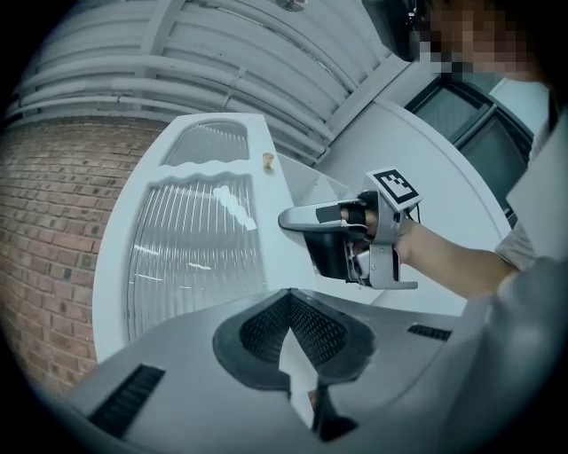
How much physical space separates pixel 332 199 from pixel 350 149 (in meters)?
0.92

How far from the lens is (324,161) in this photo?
4.571ft

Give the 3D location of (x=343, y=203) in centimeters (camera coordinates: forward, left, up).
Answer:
(14.0, -6.3, 2.4)

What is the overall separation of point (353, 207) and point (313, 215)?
0.05 meters

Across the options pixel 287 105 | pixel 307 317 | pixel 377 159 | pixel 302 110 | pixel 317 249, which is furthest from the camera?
pixel 302 110

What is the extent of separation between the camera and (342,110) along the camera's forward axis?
1066 mm

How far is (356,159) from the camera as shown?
3.526 ft

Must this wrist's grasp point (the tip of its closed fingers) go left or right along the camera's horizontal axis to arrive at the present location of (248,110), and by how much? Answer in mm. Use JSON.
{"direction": "left", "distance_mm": 262}

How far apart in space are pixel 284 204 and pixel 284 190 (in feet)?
0.08

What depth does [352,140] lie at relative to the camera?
1101 mm

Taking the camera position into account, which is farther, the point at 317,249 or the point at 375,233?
the point at 317,249

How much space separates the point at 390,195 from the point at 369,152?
3.950 ft

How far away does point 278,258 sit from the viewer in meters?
0.14

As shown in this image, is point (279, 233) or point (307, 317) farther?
point (279, 233)

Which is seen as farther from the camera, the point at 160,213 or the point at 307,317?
the point at 160,213

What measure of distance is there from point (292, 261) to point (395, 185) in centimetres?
14.9

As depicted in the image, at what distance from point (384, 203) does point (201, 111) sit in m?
1.13

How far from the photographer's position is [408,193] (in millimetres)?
121

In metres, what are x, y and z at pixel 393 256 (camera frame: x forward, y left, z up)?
(0.131, -0.128, -0.037)

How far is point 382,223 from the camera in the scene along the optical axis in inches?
4.83

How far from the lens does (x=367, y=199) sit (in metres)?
0.14

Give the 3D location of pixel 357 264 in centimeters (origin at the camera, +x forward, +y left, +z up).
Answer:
(14.1, -8.3, -4.5)

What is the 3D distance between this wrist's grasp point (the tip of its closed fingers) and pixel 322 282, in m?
0.52

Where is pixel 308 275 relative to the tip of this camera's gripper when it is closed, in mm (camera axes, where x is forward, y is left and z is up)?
(29, -17, -1)

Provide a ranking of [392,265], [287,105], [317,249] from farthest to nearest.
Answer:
[287,105] > [317,249] > [392,265]

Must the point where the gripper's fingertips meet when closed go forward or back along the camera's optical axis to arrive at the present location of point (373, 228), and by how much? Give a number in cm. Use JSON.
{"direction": "forward", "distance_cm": 2.5}

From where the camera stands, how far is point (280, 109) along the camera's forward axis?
0.79m
